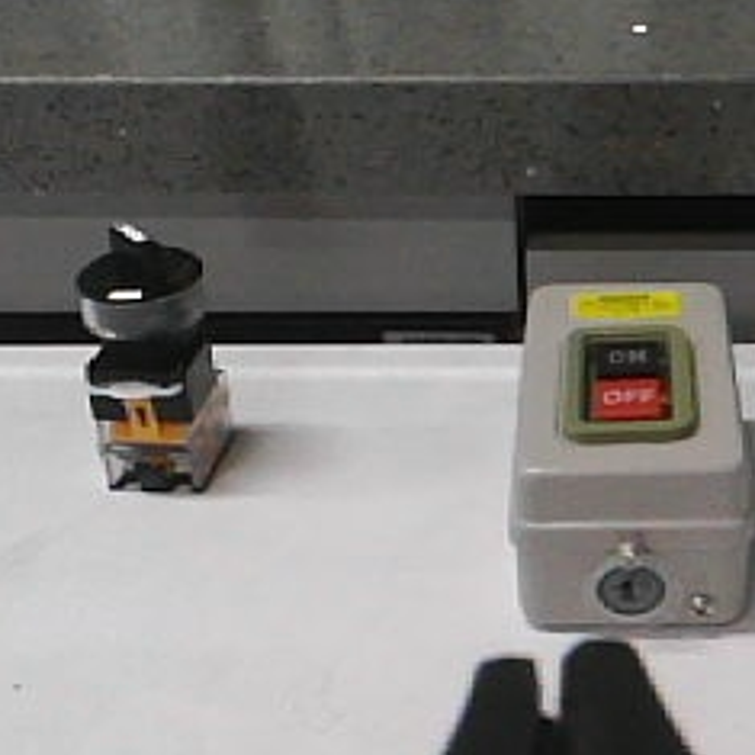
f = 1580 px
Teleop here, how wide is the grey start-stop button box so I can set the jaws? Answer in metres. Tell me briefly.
The grey start-stop button box: about 0.055 metres.
